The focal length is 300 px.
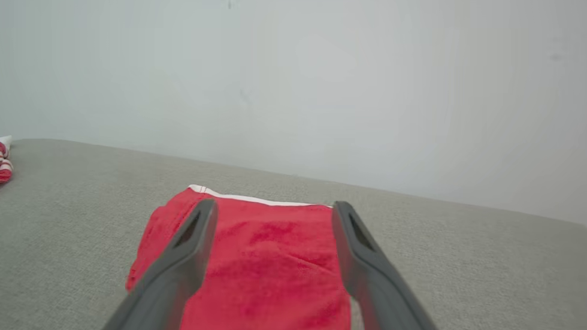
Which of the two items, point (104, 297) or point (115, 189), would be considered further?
point (115, 189)

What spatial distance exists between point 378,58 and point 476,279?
386mm

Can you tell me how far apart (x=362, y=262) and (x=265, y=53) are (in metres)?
0.54

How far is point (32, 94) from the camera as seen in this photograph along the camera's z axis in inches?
28.81

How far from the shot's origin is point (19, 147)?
0.47 metres

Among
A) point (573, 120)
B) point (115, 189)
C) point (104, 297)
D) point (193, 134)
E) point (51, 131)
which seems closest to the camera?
point (104, 297)

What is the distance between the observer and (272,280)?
7.46 inches

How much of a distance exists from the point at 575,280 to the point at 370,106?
376 mm

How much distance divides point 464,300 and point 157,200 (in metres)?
0.32

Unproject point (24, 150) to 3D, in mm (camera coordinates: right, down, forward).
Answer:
(-445, -24, 453)

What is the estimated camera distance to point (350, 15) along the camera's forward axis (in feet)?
1.67

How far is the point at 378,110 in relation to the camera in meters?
0.56

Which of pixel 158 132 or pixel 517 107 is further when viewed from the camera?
pixel 158 132

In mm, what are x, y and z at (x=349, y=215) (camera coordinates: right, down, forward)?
(18, 17, 99)

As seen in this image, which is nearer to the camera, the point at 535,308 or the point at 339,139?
the point at 535,308

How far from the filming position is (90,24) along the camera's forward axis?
61.5cm

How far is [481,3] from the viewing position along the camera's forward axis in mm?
463

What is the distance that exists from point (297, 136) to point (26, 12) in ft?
2.30

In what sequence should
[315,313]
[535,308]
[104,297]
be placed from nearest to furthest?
[315,313] < [104,297] < [535,308]

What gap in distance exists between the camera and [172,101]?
64.8 cm

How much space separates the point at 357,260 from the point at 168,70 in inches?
25.71

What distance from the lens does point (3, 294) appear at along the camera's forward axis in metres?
0.21

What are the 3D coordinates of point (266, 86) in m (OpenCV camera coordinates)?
(-0.056, -0.156, 0.589)
